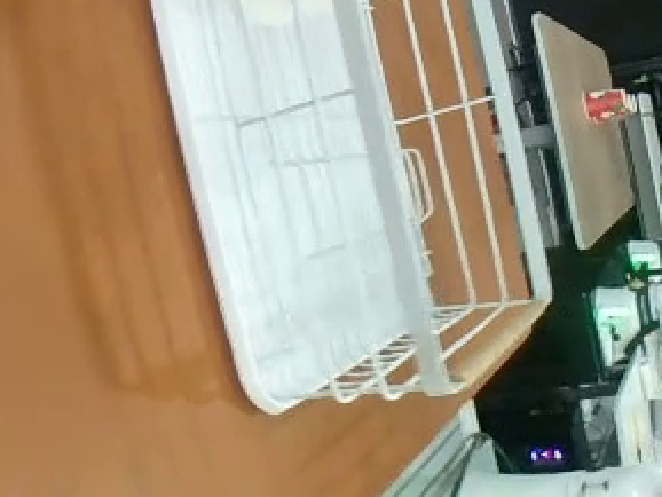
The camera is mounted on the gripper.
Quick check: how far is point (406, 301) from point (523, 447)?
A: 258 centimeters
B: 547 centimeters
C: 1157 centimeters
A
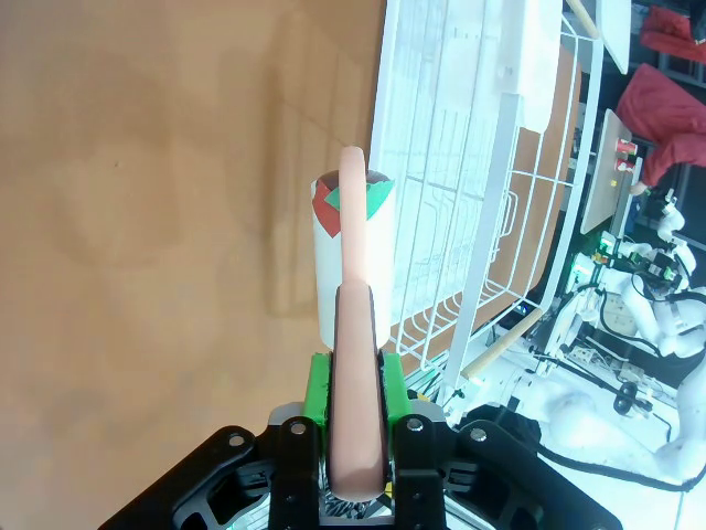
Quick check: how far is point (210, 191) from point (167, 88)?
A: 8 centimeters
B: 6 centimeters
A
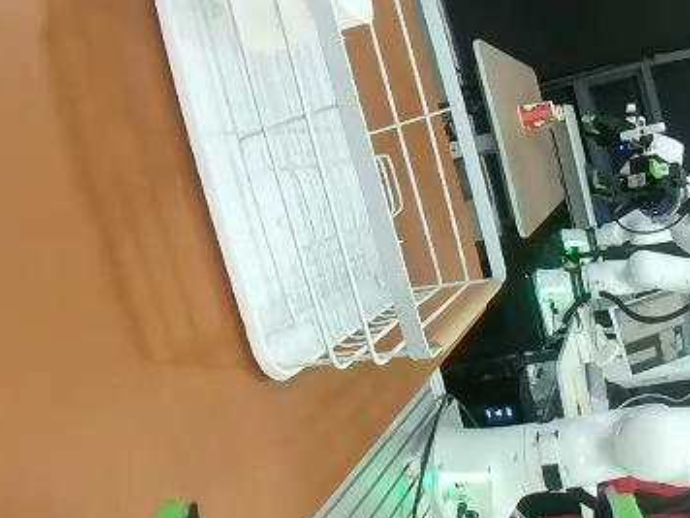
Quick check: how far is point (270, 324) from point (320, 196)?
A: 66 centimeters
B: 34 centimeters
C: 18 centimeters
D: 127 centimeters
C
